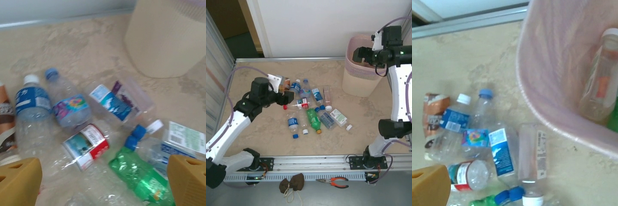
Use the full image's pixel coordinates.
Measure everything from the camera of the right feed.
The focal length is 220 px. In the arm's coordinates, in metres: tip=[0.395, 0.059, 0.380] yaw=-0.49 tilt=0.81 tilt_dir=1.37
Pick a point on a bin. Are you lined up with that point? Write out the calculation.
Bin: pixel (532, 76)
Where the gripper would land if it went straight down: (603, 167)
Error right in the picture ≈ -0.041 m
Error up in the picture ≈ 0.083 m
Picture right, in the arm's axes = (cos(yaw), sin(yaw)) = (cos(-0.49), sin(-0.49)) = (0.882, -0.471)
Picture up, in the arm's axes = (-sin(yaw), cos(yaw)) = (0.471, 0.882)
Move = error right · picture right + error up · picture up = -0.041 · (0.882, -0.471) + 0.083 · (0.471, 0.882) = (0.003, 0.093) m
New position = tip + move = (0.395, 0.059) + (0.003, 0.093) = (0.398, 0.152) m
Distance to move = √(0.003² + 0.093²) = 0.093 m
Lined up (within 0.02 m)? 0.093 ≥ 0.02, so no
